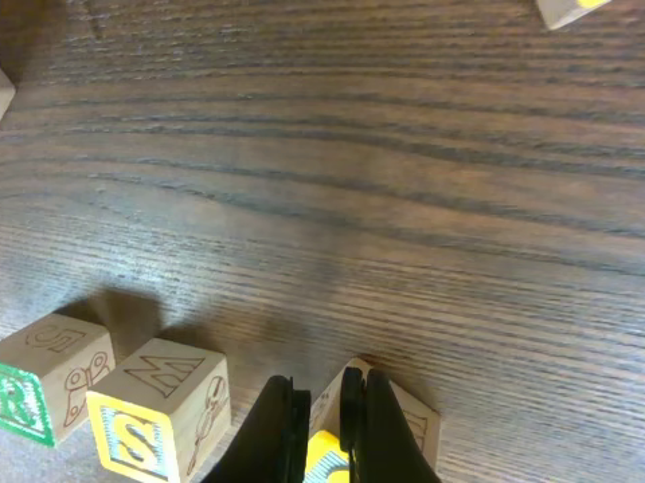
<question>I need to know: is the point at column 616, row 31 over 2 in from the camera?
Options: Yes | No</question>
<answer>Yes</answer>
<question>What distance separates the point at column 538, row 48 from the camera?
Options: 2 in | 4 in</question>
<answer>4 in</answer>
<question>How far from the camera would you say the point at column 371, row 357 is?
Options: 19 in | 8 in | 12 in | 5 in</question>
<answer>5 in</answer>
